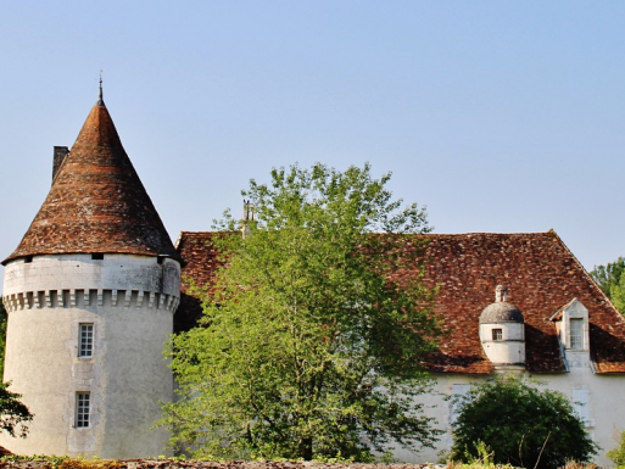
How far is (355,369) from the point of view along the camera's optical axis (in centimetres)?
2635

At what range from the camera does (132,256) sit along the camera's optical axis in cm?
3027

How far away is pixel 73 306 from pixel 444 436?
440 inches

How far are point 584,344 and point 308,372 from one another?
10.3m

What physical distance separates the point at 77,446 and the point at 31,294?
4.43 metres

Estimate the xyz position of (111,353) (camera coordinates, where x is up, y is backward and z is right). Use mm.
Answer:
(-3280, -29979, -5517)

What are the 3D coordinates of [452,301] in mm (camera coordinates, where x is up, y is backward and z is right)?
(-2103, -33820, 4395)

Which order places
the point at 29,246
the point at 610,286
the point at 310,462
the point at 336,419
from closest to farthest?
the point at 310,462, the point at 336,419, the point at 29,246, the point at 610,286

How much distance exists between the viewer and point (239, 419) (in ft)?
84.0

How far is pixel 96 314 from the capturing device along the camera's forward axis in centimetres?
3007

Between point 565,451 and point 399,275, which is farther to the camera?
point 399,275

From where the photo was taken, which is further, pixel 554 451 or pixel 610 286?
pixel 610 286

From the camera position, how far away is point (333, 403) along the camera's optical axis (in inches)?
1001

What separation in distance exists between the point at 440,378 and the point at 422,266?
4.68 meters

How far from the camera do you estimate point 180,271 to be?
33.4 meters

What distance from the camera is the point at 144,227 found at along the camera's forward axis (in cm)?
3093

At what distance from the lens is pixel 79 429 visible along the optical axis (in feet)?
96.0

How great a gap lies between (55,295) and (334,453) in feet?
31.4

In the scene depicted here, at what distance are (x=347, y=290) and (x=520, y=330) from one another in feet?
23.4

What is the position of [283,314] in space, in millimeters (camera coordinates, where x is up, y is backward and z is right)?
(-1963, -26471, -712)

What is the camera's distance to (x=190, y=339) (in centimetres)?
2717

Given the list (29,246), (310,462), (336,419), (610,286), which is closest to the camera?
(310,462)

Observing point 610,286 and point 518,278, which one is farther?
point 610,286
